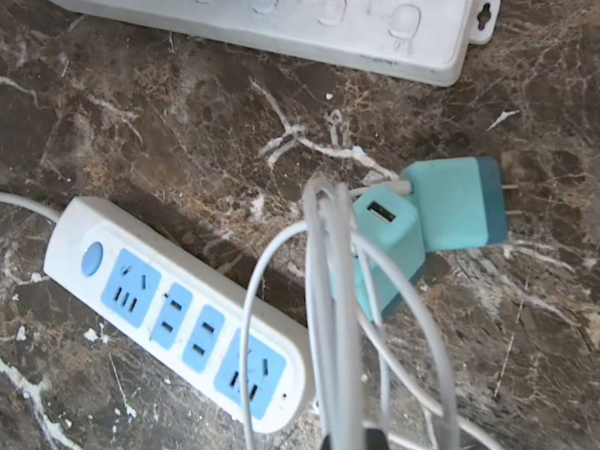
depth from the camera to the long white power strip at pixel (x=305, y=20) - 24.0 cm.
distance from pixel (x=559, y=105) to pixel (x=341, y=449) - 21.0 cm.
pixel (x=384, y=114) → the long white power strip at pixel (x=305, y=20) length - 6.6 cm.
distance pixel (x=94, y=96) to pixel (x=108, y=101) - 1.4 cm.
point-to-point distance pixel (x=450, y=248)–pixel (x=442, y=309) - 3.8 cm.
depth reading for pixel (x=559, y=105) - 21.3 cm.
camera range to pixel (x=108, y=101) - 33.1 cm.
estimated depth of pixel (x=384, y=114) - 25.0 cm.
